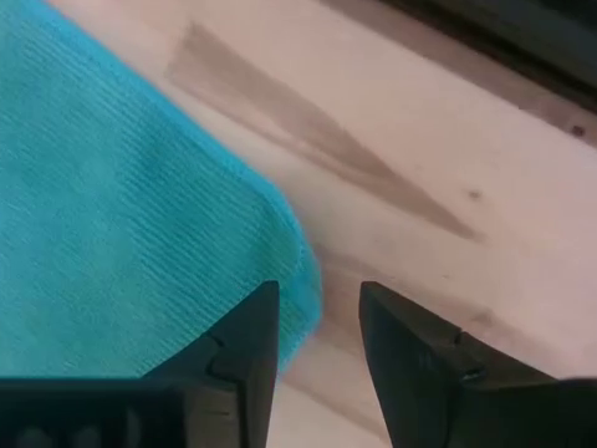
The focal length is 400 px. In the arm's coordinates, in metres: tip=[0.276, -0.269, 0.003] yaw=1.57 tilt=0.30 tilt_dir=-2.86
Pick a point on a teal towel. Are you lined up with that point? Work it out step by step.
Teal towel: at (85, 230)
Where the gripper would land: (320, 283)
Gap right in the image ≈ -0.073 m
Gap up in the image ≈ 0.015 m
Image right, in the arm's axes = (cos(yaw), sin(yaw)) = (cos(1.57), sin(1.57)) = (0.001, 1.000)
Image up, in the arm's axes = (-sin(yaw), cos(yaw)) = (-1.000, 0.001)
Move = gap right * image right + gap up * image up = -0.073 * (0.001, 1.000) + 0.015 * (-1.000, 0.001) = (-0.015, -0.073) m
New position = tip + move = (0.276, -0.269) + (-0.015, -0.073) = (0.261, -0.342) m
Length of the move = sqrt((-0.015)^2 + (-0.073)^2) = 0.075 m
Lined up (within 0.02 m)? 0.075 >= 0.02, so no
